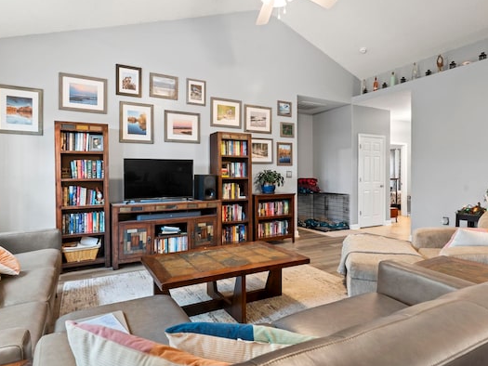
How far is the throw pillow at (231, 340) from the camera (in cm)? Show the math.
Opposite edges: (166, 329), (314, 338)
Physical size ≈ 35.4 cm
Apparent size = √((314 - 166)² + (338 - 329)²) = 148 px
Focal length ≈ 280 px
Distance from the camera = focal length · physical size / apparent size = 280 · 35.4 / 148 = 67.0 cm
